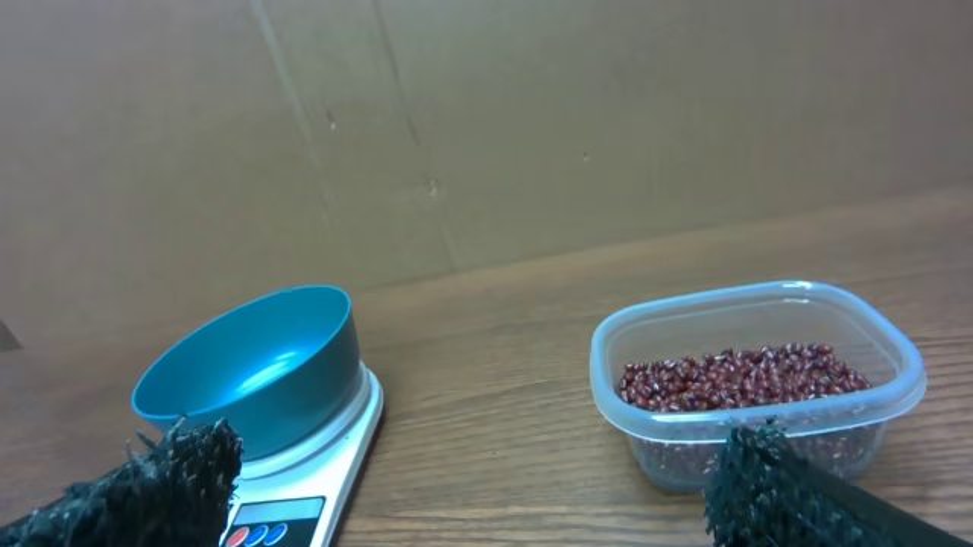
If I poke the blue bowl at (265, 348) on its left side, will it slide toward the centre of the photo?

yes

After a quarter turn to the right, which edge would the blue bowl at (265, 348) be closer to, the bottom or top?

top

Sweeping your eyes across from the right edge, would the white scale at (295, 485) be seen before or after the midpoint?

after

